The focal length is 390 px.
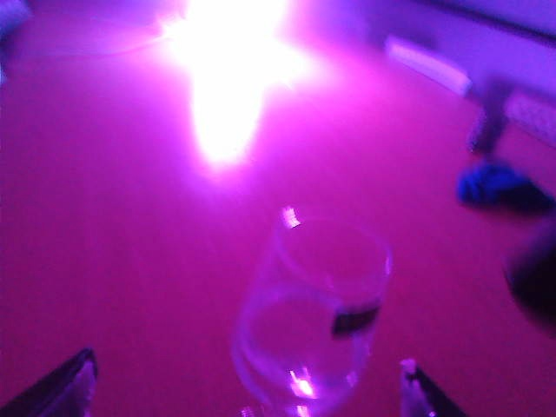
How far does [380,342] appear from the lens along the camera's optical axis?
422 mm

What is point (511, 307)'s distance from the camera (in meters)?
0.501

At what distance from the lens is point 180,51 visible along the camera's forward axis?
3.922 feet

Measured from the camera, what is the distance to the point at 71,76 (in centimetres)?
89.7

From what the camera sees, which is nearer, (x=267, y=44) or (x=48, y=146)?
(x=48, y=146)

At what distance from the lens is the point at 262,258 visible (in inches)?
19.80

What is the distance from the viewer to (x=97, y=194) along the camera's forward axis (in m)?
0.561

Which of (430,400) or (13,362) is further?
(13,362)

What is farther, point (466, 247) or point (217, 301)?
point (466, 247)

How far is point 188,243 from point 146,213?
86mm

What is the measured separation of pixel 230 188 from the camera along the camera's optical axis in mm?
626

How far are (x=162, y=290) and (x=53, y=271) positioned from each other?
0.120 meters

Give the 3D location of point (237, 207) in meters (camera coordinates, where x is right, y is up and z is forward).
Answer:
(-0.071, 0.004, 0.588)

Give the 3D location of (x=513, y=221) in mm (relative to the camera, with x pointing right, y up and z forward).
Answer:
(393, -21, 682)

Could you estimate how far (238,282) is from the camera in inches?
18.16

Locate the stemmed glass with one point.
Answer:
(308, 322)

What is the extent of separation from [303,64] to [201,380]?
3.791 feet

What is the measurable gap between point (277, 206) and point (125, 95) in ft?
1.567
